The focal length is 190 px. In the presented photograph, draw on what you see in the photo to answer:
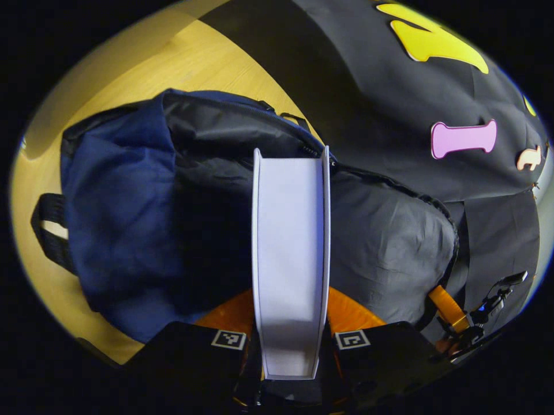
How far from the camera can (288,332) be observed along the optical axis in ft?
0.29

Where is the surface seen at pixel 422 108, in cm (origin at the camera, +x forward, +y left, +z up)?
(30.4, -38.2, 31.2)

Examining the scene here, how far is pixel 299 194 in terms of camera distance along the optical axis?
0.10 metres

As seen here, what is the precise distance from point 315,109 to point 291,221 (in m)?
0.48

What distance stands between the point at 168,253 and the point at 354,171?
0.659ft

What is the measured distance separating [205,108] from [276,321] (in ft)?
0.63

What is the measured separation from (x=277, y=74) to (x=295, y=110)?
0.14 m

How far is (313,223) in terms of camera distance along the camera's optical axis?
96 millimetres

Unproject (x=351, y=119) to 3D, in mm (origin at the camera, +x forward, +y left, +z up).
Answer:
(433, -206, 286)

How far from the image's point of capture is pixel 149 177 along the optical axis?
0.14 metres

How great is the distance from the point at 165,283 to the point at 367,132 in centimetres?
58.6

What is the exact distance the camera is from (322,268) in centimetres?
9.2

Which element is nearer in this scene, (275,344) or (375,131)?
(275,344)

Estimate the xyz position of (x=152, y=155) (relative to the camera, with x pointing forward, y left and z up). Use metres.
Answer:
(0.132, 0.114, 0.053)

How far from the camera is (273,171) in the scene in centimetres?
10.3

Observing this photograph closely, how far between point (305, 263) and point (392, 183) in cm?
13.9

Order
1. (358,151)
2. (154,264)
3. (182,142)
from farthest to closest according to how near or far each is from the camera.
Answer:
1. (358,151)
2. (182,142)
3. (154,264)

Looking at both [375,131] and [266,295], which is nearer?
[266,295]

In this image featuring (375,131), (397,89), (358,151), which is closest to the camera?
(397,89)

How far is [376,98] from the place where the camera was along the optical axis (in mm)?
324

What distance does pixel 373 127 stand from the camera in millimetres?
425

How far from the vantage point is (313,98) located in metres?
0.40

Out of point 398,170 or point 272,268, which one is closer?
point 272,268
